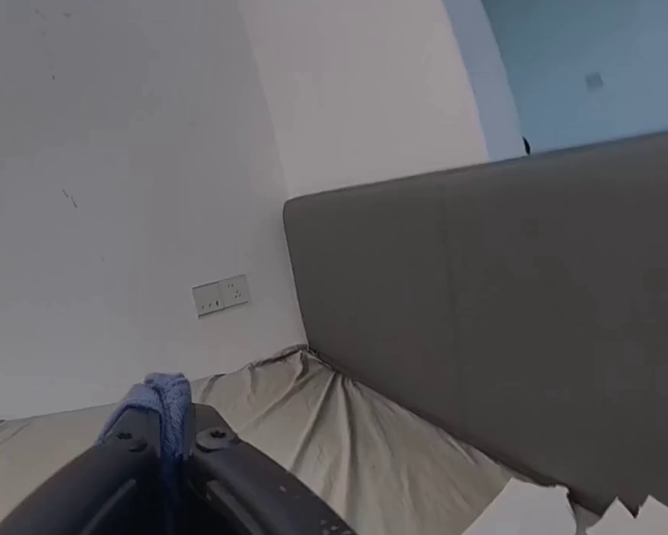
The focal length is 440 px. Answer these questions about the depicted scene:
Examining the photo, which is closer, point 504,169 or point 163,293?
point 504,169

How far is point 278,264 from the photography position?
141.0 cm

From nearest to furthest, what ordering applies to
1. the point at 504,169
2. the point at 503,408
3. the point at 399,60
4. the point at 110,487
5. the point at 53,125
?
1. the point at 110,487
2. the point at 504,169
3. the point at 503,408
4. the point at 399,60
5. the point at 53,125

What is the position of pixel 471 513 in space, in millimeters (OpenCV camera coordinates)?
(245, 380, 621)

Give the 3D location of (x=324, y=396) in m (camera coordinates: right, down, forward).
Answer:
(-0.013, 0.326, 1.102)

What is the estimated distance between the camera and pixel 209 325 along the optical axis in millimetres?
1314

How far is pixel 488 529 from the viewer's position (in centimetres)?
57.8

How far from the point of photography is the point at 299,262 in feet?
4.333

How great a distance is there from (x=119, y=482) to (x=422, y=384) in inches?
34.10

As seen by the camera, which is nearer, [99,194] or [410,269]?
[410,269]

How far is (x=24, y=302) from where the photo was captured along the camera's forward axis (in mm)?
1032

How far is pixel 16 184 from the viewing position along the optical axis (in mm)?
993

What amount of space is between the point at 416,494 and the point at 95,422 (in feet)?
2.874

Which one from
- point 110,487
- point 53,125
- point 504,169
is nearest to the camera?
point 110,487

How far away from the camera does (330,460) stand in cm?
82.5

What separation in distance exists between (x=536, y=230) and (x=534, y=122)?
516.1 cm

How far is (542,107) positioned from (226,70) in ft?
15.326

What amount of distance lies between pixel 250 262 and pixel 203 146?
39.7 cm

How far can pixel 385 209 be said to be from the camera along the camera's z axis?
864 millimetres

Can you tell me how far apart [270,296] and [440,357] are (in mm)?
722

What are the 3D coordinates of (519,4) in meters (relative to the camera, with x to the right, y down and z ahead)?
(2.467, -2.902, 4.421)

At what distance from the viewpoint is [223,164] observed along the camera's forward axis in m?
1.300

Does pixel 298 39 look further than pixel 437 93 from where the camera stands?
Yes
